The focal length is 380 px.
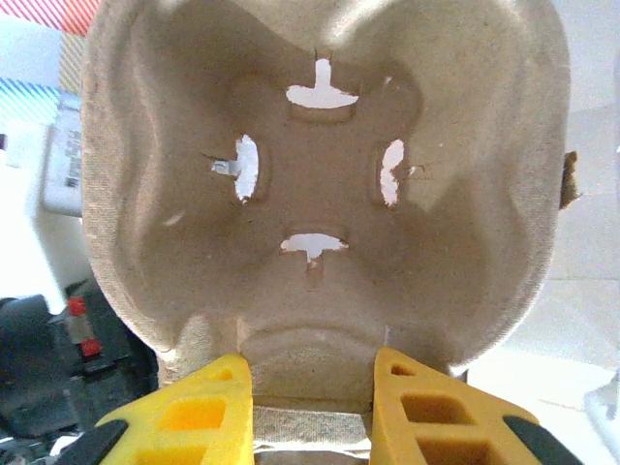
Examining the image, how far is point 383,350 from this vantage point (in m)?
0.087

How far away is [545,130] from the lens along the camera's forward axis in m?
0.078

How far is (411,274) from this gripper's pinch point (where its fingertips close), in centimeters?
4.0

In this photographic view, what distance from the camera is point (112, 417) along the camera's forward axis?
0.211ft

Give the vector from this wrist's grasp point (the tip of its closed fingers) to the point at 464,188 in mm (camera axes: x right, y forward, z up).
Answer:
(38, 1, 46)

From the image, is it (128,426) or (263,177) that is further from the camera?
(263,177)

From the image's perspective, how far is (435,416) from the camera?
72 mm

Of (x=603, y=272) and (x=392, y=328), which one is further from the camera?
(x=603, y=272)

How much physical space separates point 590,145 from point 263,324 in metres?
0.338

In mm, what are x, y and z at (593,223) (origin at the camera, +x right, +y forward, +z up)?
(235, 307, 9)

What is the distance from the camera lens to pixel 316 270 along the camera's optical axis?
10.3cm

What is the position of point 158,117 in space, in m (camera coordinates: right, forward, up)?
(-0.035, 0.090, 0.028)

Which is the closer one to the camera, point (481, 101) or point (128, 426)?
point (128, 426)

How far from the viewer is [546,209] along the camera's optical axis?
0.255 feet

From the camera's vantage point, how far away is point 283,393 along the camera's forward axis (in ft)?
0.260

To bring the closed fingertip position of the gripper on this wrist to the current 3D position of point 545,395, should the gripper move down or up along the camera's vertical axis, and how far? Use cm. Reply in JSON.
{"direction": "down", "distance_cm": 11.0}

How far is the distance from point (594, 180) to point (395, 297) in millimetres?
300

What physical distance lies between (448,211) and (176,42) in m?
0.079

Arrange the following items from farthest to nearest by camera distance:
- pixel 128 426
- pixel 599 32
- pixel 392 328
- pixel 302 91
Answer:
1. pixel 599 32
2. pixel 302 91
3. pixel 392 328
4. pixel 128 426

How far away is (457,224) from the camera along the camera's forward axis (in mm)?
97

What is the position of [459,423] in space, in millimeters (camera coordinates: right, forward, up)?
(27, 65, -33)

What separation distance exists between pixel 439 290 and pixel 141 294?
7.3 centimetres

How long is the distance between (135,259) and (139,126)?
0.030 m

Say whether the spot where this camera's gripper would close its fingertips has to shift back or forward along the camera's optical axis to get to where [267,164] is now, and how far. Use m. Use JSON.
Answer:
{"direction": "forward", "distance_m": 0.036}

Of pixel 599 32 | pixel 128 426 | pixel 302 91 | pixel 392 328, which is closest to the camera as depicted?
pixel 128 426

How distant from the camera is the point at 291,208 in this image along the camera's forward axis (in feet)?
0.434
